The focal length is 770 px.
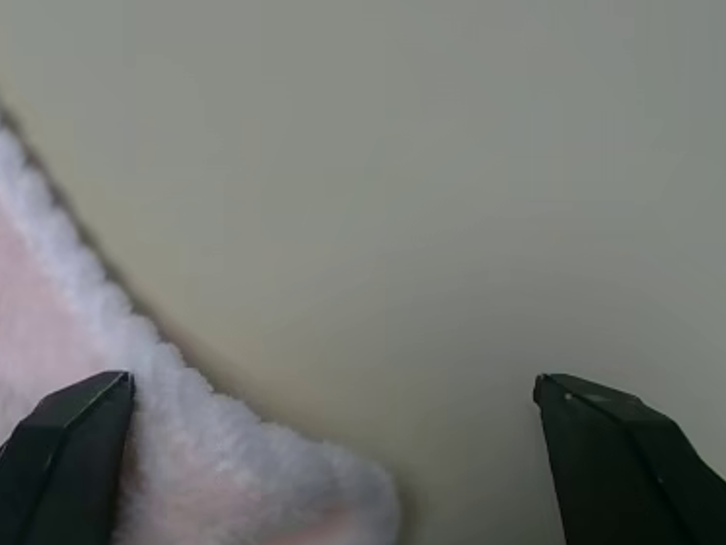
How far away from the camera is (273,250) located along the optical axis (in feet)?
0.480

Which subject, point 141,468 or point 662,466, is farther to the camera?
point 141,468

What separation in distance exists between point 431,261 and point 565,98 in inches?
1.99

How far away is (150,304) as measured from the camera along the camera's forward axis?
137 millimetres

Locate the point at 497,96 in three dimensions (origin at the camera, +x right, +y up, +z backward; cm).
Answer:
(2.8, 3.7, -17.1)

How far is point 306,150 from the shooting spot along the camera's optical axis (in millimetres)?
155

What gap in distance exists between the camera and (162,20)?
15.8 centimetres

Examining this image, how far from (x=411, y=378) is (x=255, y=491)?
3.7cm

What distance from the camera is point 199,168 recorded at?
0.149 metres

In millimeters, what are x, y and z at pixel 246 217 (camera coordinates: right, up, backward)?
(-22, 11, -147)

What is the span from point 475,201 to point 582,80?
0.132 ft

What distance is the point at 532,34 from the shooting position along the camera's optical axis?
0.587 feet

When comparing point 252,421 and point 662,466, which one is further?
point 252,421

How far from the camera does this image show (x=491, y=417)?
145mm

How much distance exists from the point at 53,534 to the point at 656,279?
12.7 centimetres

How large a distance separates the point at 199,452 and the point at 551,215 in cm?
8.6

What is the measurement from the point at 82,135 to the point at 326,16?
58 mm

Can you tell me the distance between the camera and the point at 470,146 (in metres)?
0.165

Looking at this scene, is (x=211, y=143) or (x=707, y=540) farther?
(x=211, y=143)

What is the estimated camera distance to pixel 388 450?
0.138 meters

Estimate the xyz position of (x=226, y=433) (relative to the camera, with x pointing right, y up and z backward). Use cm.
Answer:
(-2.3, -2.8, -12.9)
